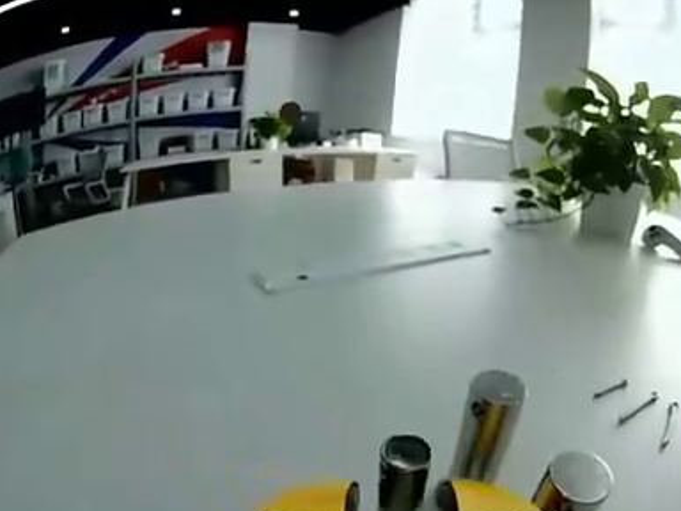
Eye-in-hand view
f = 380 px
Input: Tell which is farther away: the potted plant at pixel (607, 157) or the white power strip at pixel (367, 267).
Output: The potted plant.
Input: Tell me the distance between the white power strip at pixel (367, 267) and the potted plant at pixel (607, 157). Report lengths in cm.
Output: 56.0 cm.
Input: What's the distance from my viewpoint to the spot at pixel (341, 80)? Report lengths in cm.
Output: 531.2 cm.
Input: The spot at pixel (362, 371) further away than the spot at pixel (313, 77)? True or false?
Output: False.
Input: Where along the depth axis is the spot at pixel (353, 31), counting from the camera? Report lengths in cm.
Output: 493.3 cm.
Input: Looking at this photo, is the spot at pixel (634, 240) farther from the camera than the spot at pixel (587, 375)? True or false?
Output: True.
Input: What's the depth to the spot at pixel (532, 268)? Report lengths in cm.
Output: 41.8 cm.
